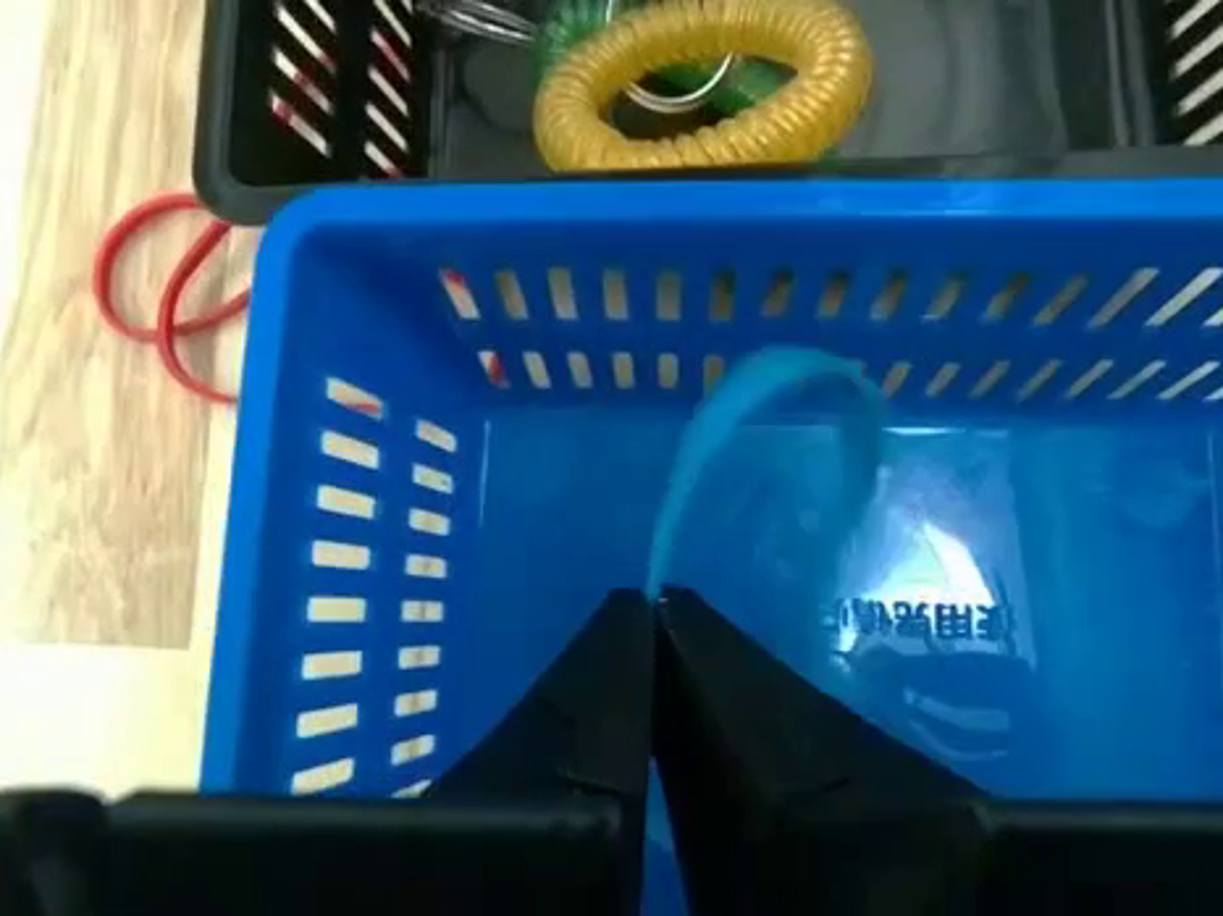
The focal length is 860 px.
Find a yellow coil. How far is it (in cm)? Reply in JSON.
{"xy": [786, 132], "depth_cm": 11.5}
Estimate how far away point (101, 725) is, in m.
0.154
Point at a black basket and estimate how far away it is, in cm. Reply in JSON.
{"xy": [1030, 87], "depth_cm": 14.9}
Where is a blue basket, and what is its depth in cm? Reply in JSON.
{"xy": [1124, 337], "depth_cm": 11.5}
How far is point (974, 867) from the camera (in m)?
0.035
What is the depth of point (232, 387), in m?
0.161
